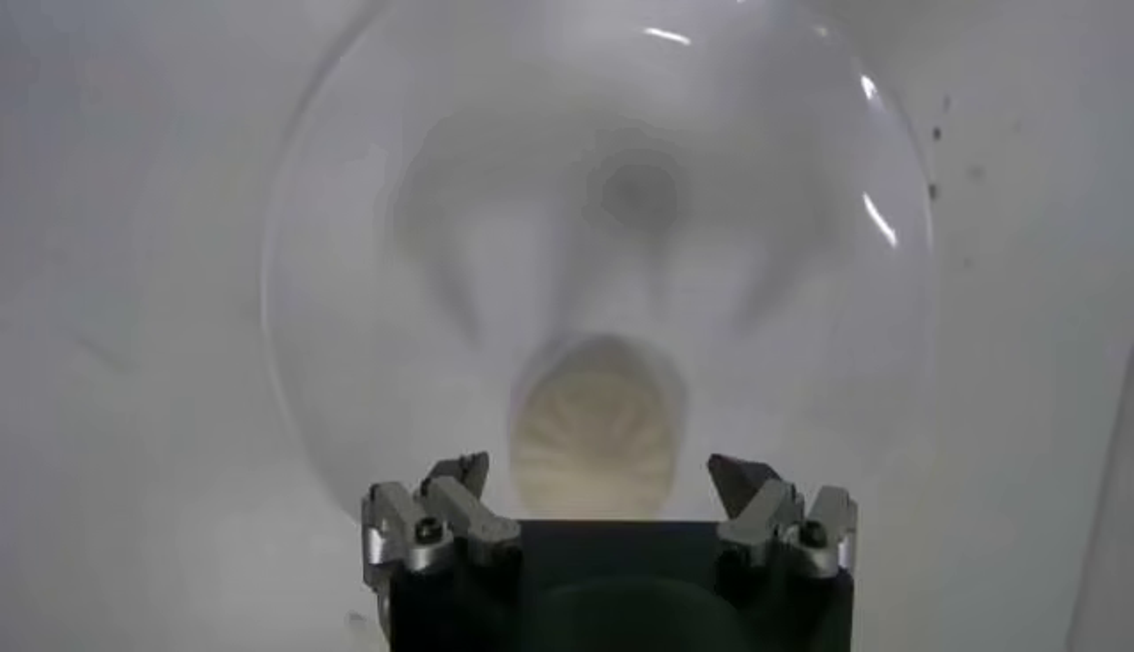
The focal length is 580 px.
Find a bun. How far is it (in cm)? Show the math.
Position in the image: (599, 426)
Opposite edges: (511, 426), (681, 426)
Apparent size = 681 - 511 = 170 px
Actual size: about 8.8 cm
Distance from the camera = focal length * actual size / apparent size = 580 * 8.8 / 170 = 30.0 cm
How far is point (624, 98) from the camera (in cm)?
27.6
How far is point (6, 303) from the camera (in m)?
0.26
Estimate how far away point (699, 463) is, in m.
0.30
